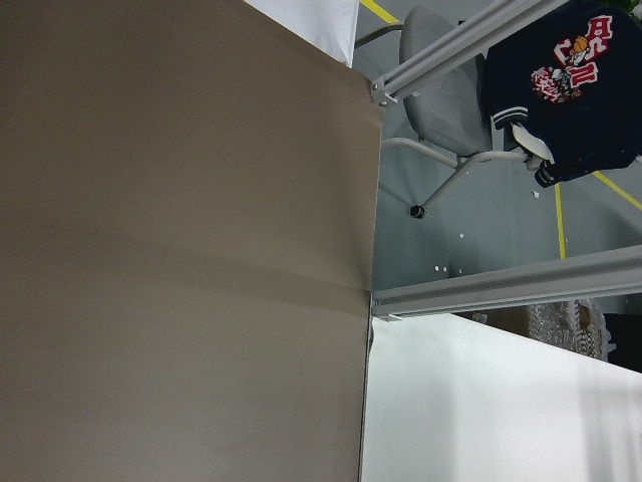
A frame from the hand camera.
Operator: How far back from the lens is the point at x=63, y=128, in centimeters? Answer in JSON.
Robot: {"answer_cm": 39.9}
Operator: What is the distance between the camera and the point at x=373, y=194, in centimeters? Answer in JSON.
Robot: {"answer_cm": 61.7}
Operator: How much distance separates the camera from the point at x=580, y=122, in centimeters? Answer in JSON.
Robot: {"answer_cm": 148.2}
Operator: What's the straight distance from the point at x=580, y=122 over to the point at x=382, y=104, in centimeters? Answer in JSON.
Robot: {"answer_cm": 112.1}
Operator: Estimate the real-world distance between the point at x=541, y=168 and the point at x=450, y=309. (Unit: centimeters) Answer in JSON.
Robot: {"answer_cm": 123.2}
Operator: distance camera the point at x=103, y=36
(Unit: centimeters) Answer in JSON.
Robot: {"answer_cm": 44.1}
